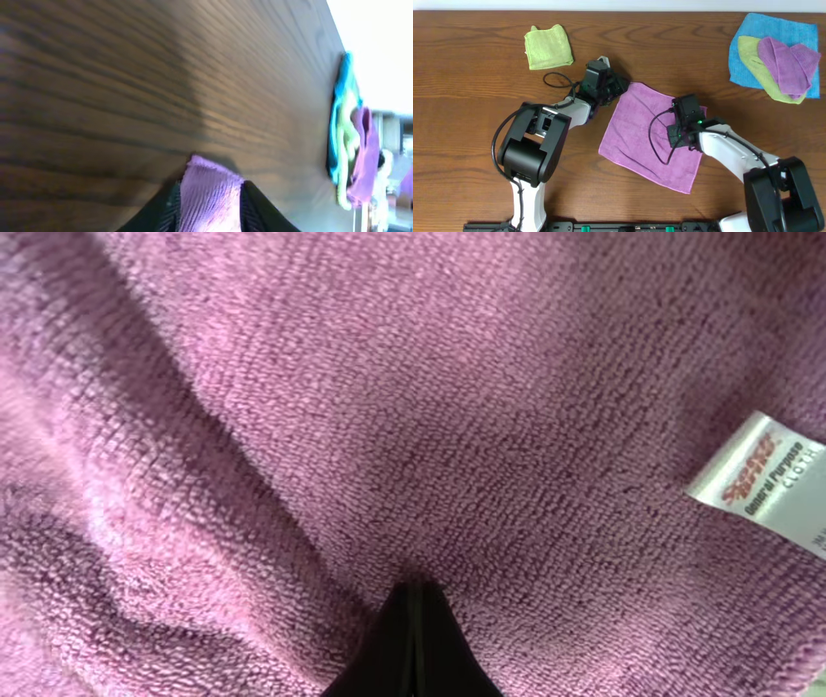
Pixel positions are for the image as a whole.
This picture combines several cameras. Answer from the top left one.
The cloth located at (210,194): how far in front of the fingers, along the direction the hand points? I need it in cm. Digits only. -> 2.4
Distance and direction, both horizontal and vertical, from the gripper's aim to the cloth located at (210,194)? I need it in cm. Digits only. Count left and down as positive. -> [-0.2, 2.8]
